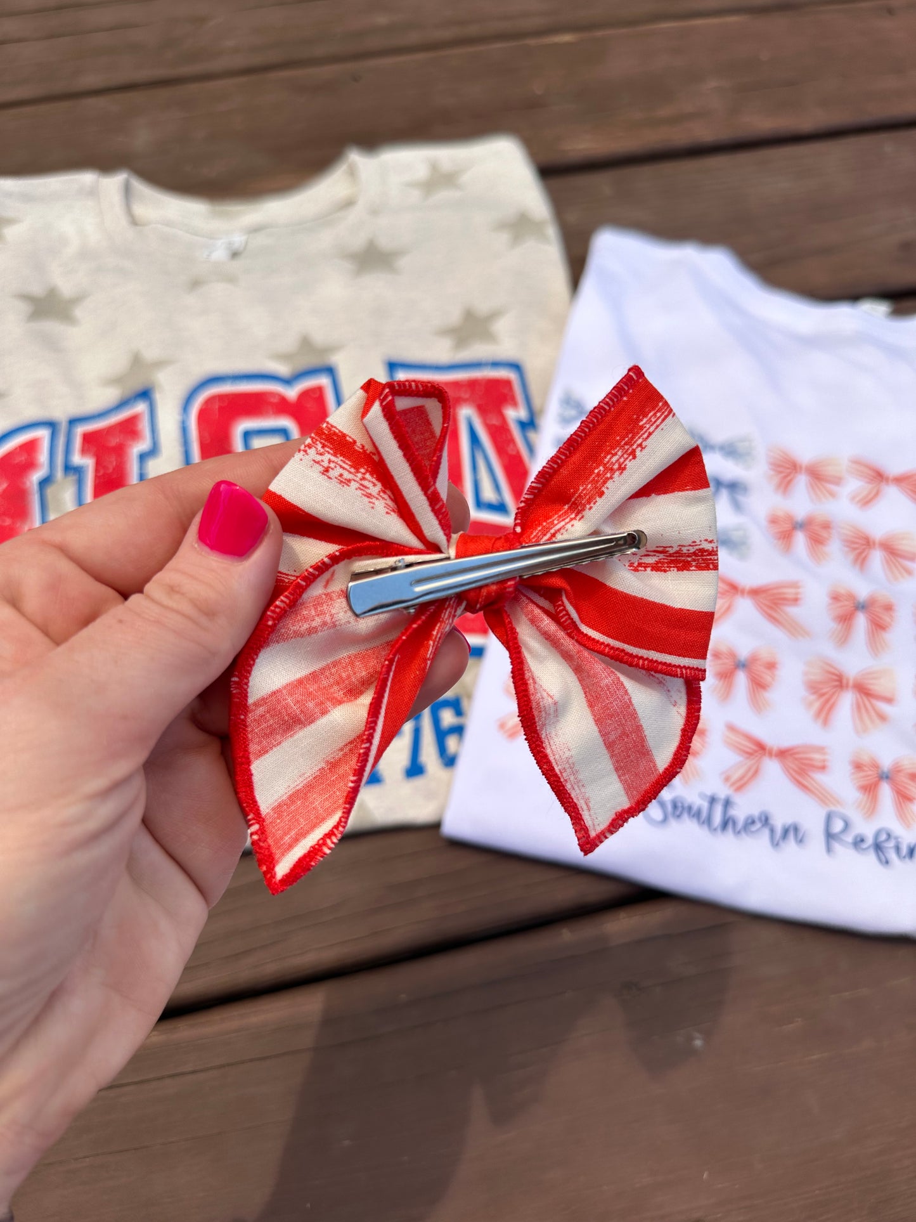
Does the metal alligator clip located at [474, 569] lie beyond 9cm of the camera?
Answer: yes
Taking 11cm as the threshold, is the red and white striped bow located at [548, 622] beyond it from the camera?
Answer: yes
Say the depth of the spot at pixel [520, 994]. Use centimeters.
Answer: 31.4
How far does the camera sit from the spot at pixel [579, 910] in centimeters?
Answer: 32.5
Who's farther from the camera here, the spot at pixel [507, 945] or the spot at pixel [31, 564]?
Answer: spot at pixel [507, 945]
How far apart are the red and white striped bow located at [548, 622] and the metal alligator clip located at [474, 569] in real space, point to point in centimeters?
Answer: 2.1
